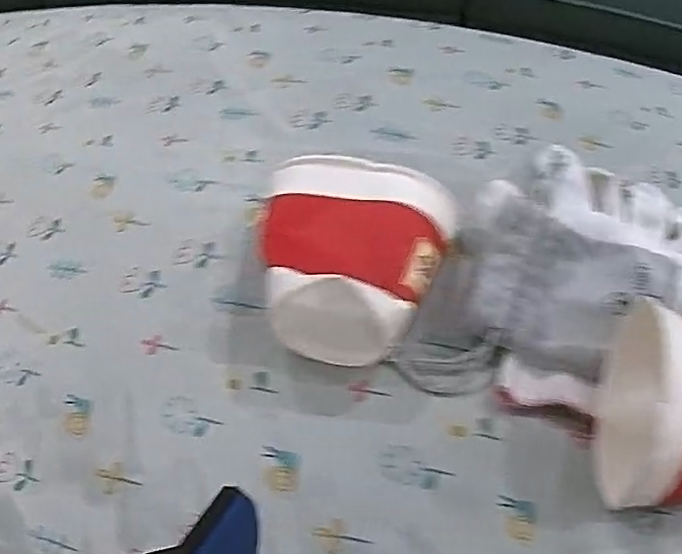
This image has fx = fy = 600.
The straight-line distance between the surface at [519, 506] and the surface at [440, 307] is 97 mm.
Weighing the surface at [580, 151] against the surface at [675, 505] for camera distance, the nearer is the surface at [675, 505].
From where the picture was taken, the surface at [307, 411] is about 245 mm away.
The depth of the surface at [519, 506] is 217 mm.
Of the two, the surface at [481, 499] and the surface at [636, 3], the farther is the surface at [636, 3].
The image puts the surface at [440, 307] at a depth of 271 mm.
